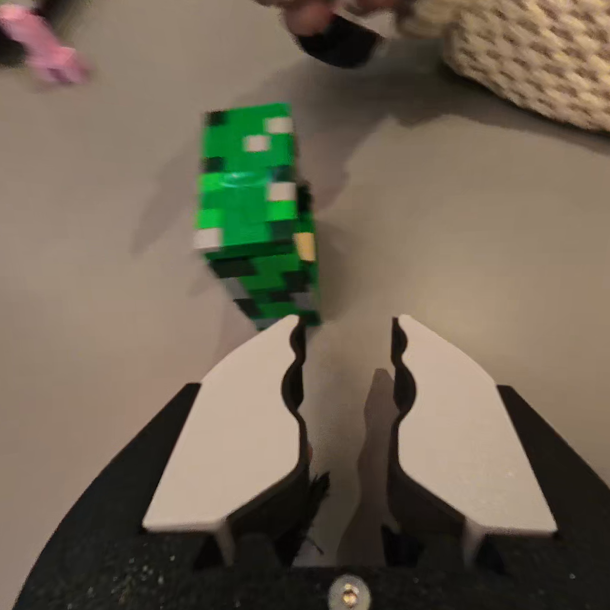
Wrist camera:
### Estimate how far from the lens the spot at 61,538 is. Use a full sentence.
The image puts the spot at 61,538 at a depth of 2.4 inches.

### How far is it from the spot at 56,197 over to the spot at 61,538? Use a full sentence.
The distance from the spot at 56,197 to the spot at 61,538 is 9.5 inches.

### The spot at 190,340 vs the spot at 412,405: is the first one nearer the camera? Yes or no?
no

### Between the spot at 181,420 and the spot at 540,115, what's the distance? Use a full sentence.
Measured point to point, the spot at 181,420 and the spot at 540,115 are 10.1 inches apart.

### From this vantage point, how far off is the spot at 245,28? Tell me briefly.
The scene depth at the spot at 245,28 is 12.0 inches.

